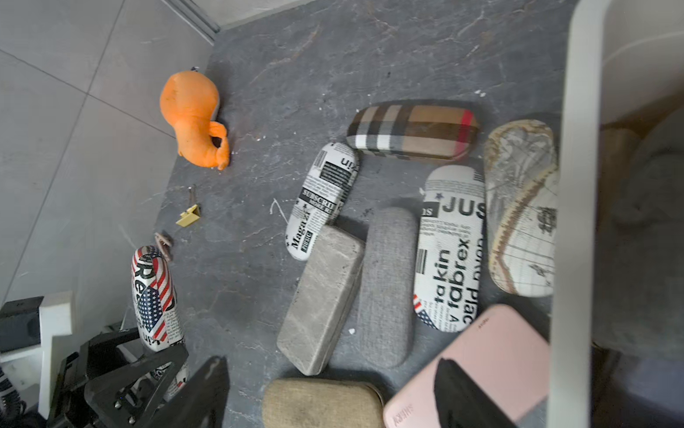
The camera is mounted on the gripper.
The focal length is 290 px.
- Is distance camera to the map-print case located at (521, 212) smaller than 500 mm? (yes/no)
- Yes.
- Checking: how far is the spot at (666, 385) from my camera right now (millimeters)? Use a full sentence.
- Relative to the camera, the spot at (666, 385) sits at a depth of 173 mm.
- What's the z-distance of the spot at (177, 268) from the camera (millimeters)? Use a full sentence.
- The estimated depth of the spot at (177, 268) from the camera is 573 mm.
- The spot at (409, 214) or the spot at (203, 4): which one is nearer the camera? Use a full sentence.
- Between the spot at (409, 214) and the spot at (203, 4), the one closer to the camera is the spot at (409, 214).
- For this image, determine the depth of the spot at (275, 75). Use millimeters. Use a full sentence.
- The depth at the spot at (275, 75) is 554 mm.
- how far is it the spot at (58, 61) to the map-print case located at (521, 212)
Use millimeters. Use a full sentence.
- In the real scene, the spot at (58, 61) and the map-print case located at (521, 212) are separated by 797 mm, point to point.
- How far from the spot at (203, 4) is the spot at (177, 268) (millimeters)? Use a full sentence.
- The distance separating the spot at (177, 268) and the spot at (203, 4) is roughly 586 mm.
